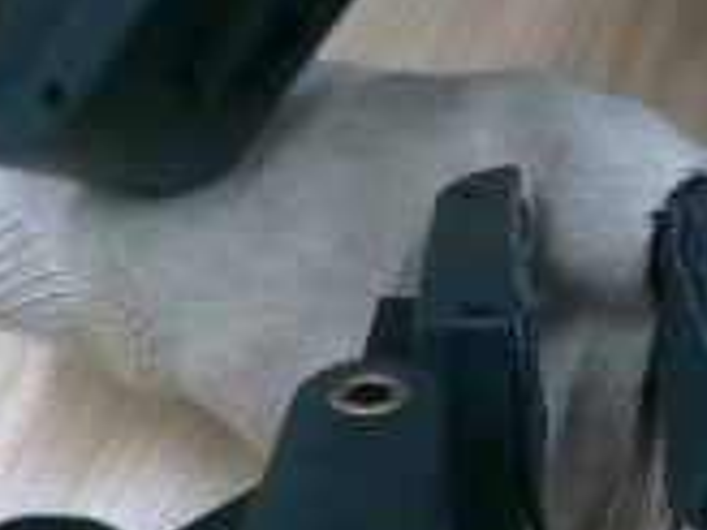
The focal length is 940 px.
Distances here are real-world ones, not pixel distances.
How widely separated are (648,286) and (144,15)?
0.174 ft

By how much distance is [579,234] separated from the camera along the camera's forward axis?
3.58 inches

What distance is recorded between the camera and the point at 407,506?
57mm

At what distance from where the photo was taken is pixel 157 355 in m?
0.100

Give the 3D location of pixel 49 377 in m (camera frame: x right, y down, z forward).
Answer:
(-0.039, 0.015, 0.131)

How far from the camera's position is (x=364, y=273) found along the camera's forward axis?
0.093 meters

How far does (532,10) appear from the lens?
16.3 centimetres

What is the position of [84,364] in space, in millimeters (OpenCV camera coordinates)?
(-35, 13, 132)

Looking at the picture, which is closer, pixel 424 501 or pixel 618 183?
pixel 424 501

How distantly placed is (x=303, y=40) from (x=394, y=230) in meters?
0.020

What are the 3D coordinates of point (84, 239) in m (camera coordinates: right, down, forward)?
(-0.026, -0.003, 0.098)

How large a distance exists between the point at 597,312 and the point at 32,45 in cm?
5.8

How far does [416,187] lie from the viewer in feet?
0.314

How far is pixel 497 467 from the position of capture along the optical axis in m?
0.071

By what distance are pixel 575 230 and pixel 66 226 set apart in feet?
0.167

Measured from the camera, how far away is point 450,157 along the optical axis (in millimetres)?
97

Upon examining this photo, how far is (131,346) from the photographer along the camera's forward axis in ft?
0.330

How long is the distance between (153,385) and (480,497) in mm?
46
